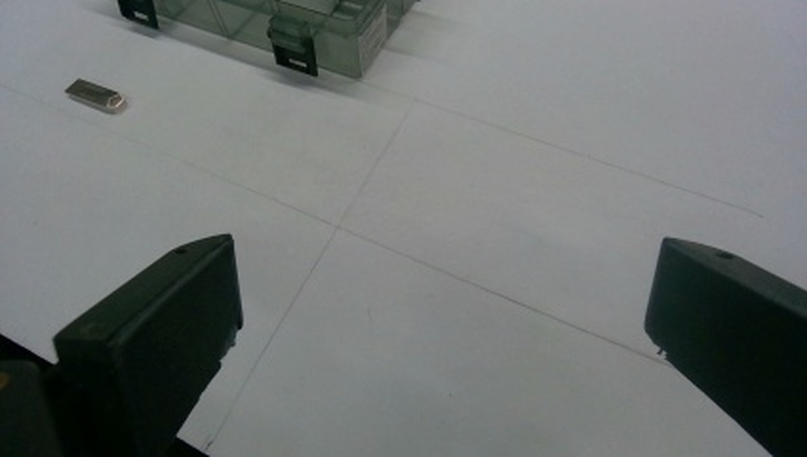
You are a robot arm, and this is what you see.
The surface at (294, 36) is 1.2 in above the work surface.
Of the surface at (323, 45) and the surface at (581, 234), the surface at (323, 45) is higher.
